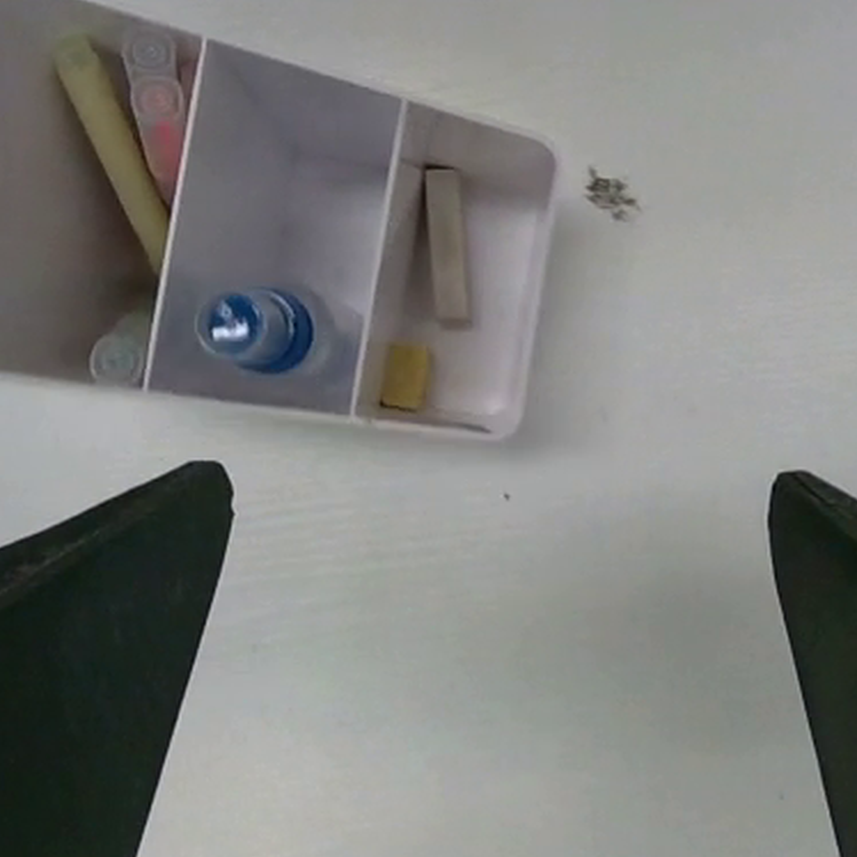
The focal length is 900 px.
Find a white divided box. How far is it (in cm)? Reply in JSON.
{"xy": [303, 163], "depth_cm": 33.1}
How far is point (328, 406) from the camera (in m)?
0.258
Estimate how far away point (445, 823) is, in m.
0.343
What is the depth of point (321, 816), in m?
0.341
